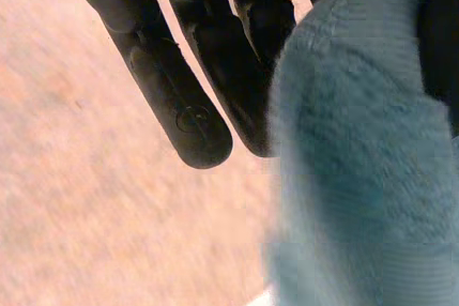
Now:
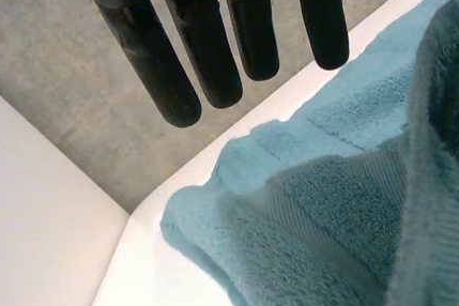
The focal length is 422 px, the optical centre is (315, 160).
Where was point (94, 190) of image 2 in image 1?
out of view
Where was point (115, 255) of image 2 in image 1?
out of view
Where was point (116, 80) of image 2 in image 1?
out of view
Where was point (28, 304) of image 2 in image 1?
out of view
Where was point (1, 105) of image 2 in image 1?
out of view
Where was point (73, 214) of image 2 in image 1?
out of view
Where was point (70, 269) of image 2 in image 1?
out of view
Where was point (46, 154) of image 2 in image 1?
out of view
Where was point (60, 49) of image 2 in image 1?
out of view
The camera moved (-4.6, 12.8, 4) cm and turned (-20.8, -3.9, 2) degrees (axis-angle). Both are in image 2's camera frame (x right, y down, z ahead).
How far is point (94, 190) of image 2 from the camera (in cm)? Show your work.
Same point in image 1: out of view, so can't triangulate
Depth by eye: about 57.1 cm
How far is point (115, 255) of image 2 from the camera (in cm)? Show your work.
Same point in image 1: out of view, so can't triangulate
Depth by eye: about 48.8 cm
